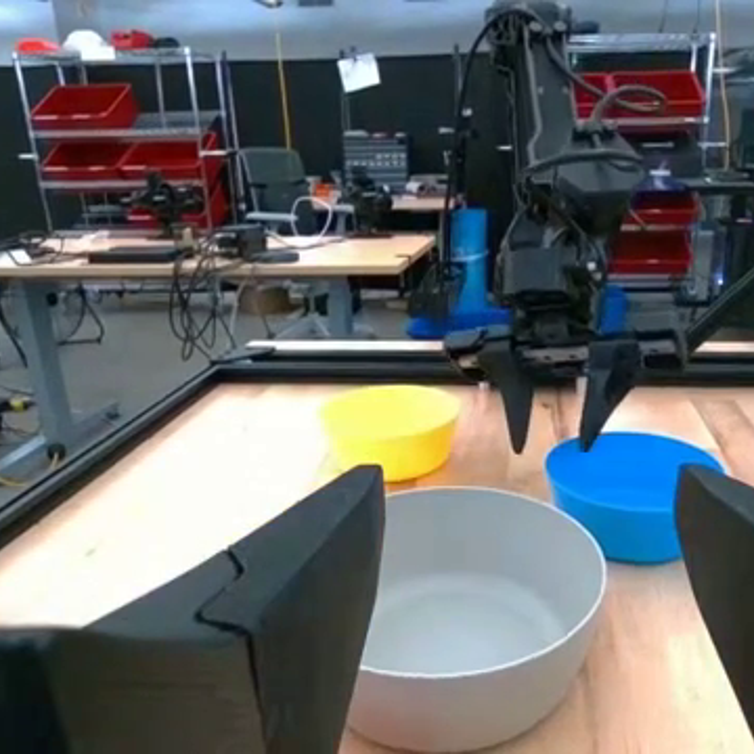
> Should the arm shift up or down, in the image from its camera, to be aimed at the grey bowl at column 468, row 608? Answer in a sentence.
In the wrist camera frame, the gripper points at the grey bowl at column 468, row 608 by going down.
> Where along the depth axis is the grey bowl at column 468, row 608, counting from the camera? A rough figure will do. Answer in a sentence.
The z-distance from the camera to the grey bowl at column 468, row 608 is 39 centimetres.
